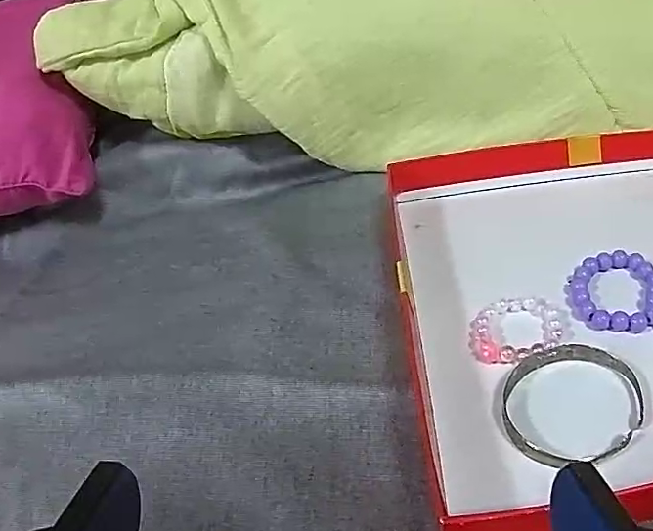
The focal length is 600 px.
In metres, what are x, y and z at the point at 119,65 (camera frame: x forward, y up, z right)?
(0.463, 0.170, -0.173)

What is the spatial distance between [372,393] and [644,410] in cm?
12.5

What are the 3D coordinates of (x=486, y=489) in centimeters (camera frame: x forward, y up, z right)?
(21.6, -8.6, 6.2)

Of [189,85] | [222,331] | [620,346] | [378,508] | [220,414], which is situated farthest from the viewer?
[189,85]

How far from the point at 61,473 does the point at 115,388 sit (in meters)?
0.059

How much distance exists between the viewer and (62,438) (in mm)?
288

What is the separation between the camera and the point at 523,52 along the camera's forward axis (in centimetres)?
39.7

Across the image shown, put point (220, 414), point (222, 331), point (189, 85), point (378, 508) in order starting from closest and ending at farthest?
point (378, 508), point (220, 414), point (222, 331), point (189, 85)

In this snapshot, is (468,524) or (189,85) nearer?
(468,524)

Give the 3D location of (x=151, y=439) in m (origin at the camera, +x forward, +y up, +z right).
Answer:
(0.277, -0.084, -0.087)

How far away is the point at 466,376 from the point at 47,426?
0.735 feet

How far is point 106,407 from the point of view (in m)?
0.301

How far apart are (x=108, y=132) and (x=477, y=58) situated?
1.140ft

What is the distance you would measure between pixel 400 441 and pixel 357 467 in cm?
2.2

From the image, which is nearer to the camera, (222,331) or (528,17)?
(222,331)

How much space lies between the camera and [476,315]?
0.296 metres

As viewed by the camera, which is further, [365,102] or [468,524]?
[365,102]

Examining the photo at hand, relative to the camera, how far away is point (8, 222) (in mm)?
549

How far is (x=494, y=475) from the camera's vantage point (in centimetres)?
22.0

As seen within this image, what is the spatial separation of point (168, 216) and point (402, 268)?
27.3 cm

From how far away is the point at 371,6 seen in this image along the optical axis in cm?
40.7

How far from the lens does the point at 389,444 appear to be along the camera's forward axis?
0.818 feet

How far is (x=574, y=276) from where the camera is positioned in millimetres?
296
